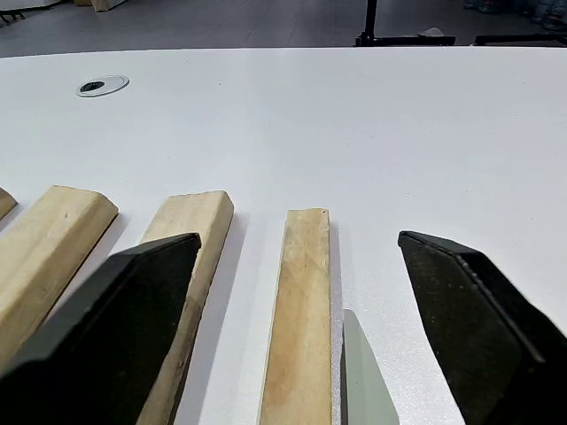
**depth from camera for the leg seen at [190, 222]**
approximately 146mm

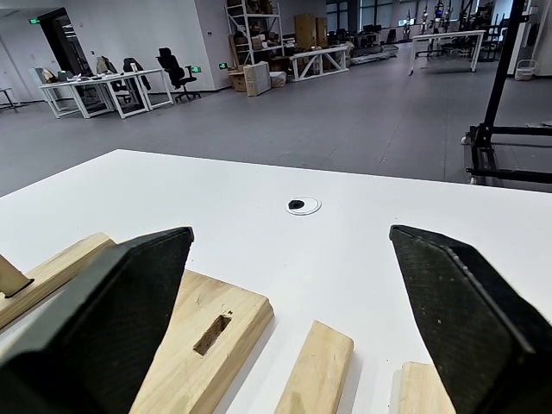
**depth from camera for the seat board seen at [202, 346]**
approximately 222mm

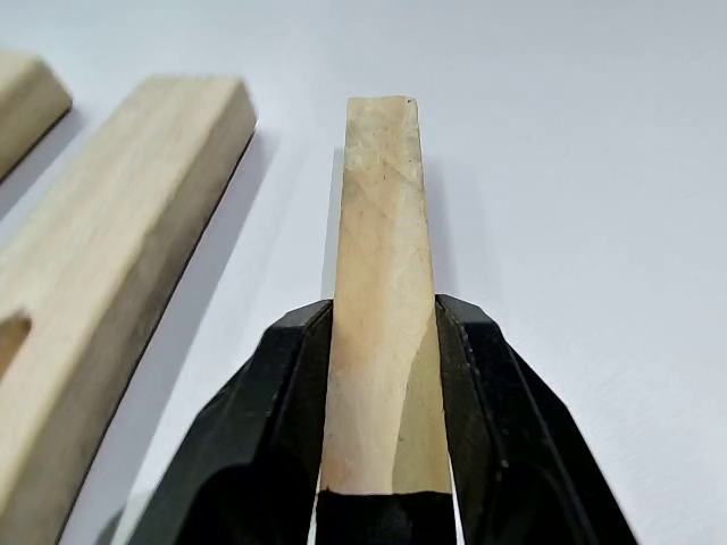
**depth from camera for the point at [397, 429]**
approximately 78mm

